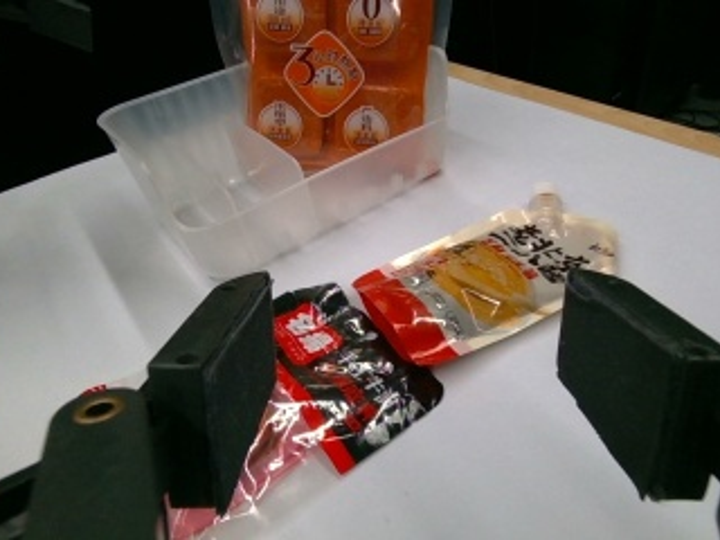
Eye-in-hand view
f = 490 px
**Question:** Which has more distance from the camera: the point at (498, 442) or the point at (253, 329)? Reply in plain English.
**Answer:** The point at (498, 442), it's more distant.

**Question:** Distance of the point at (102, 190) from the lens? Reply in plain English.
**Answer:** 467 mm from the camera.

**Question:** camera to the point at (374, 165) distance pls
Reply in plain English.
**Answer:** About 348 mm.

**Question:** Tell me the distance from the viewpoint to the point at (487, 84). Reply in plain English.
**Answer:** That's 561 mm.

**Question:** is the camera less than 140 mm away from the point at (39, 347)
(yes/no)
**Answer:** No.

